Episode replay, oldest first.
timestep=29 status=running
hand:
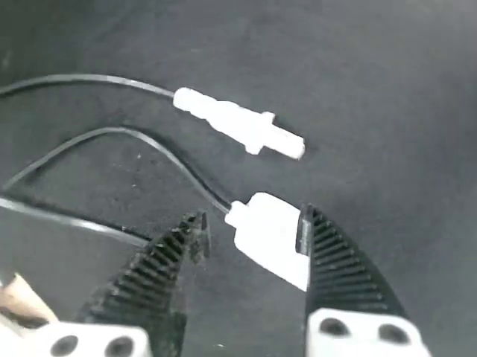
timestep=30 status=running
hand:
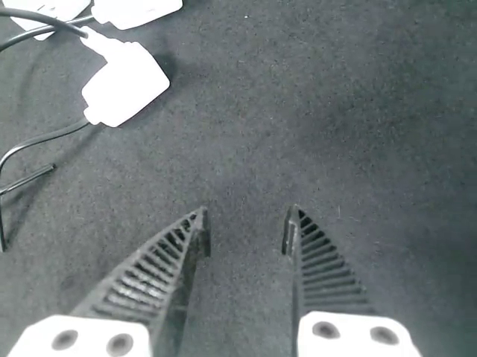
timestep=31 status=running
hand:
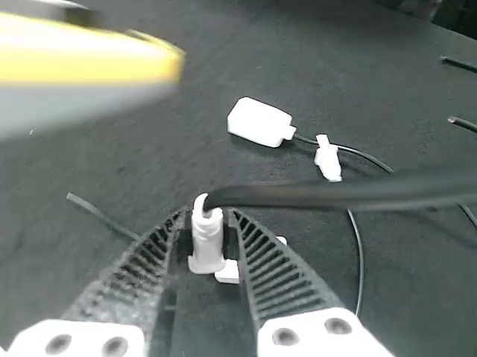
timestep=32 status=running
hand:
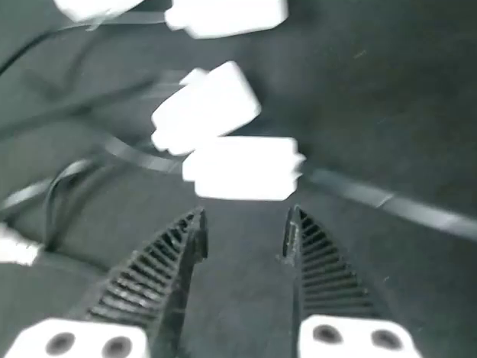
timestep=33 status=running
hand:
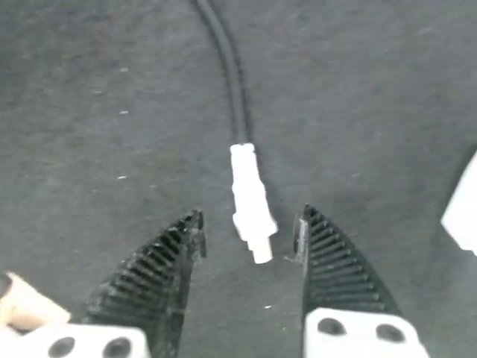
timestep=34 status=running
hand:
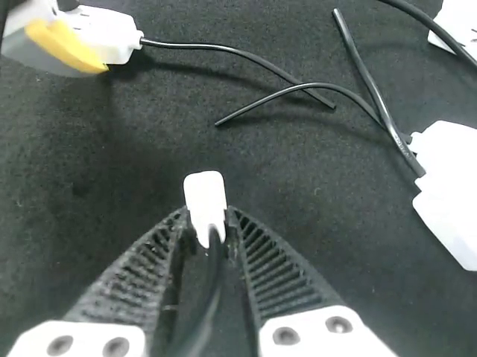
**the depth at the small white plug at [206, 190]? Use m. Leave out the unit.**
0.128

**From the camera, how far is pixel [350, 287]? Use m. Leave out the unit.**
0.178

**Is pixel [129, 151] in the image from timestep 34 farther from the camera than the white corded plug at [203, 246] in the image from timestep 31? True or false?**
True

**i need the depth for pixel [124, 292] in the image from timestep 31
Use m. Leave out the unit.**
0.088

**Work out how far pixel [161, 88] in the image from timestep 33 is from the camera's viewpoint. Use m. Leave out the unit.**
0.136

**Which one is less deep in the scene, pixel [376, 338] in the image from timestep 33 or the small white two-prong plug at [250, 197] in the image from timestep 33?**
pixel [376, 338] in the image from timestep 33

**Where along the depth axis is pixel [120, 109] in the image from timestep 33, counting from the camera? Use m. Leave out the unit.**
0.139

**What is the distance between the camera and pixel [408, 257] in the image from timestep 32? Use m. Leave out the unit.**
0.183

